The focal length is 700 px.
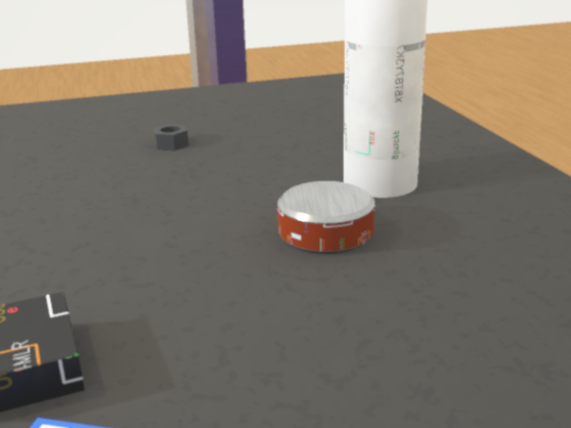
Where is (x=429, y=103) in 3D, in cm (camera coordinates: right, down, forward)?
(20.3, -15.6, 98.8)

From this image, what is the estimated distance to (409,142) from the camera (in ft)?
2.23

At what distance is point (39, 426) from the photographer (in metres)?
0.39

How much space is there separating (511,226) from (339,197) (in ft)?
0.52

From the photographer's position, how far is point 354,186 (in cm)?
63.3

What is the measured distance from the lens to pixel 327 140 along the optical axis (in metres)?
0.86

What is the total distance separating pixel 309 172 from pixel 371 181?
0.09m

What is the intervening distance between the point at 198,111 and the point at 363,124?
0.38 m

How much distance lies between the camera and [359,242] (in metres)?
0.59

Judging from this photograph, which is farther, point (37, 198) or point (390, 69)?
point (37, 198)

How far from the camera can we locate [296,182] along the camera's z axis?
737mm

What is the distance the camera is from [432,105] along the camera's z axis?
0.98 m

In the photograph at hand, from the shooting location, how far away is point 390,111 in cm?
65.8

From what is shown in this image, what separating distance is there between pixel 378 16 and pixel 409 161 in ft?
0.48

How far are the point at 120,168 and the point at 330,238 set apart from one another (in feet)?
1.03

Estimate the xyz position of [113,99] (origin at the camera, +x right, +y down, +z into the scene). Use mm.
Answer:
(-261, -173, 1053)

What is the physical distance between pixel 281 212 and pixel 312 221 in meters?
0.03

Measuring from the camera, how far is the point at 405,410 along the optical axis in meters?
0.41

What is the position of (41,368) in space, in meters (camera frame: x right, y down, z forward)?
(-0.147, 0.093, 0.418)
